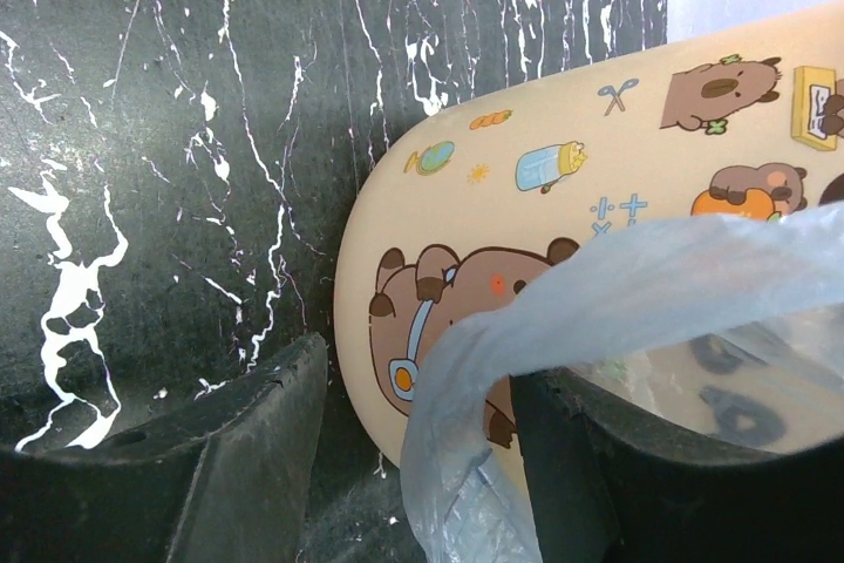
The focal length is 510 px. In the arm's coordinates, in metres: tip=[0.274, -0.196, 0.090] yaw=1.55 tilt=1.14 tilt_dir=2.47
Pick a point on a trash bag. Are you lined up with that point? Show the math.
Trash bag: at (804, 286)
Spot straight below the gripper: (416, 346)
Offset right in the image ≈ -0.007 m (measured parallel to the ground, though from here the point appears right of the landing spot)
Offset up in the image ≈ 0.022 m
Image right, in the arm's axes = (cos(yaw), sin(yaw)) = (cos(1.55), sin(1.55)) = (0.021, 1.000)
Image up, in the arm's axes = (-sin(yaw), cos(yaw)) = (-1.000, 0.021)
Move = offset right × image right + offset up × image up = -0.007 × (0.021, 1.000) + 0.022 × (-1.000, 0.021) = (-0.022, -0.007) m
Target = tip + move = (0.274, -0.196) + (-0.022, -0.007) = (0.252, -0.203) m
Distance to move = √((-0.022)² + (-0.007)²) = 0.023 m
Lined up (within 0.02 m)? 0.023 ≥ 0.02, so no
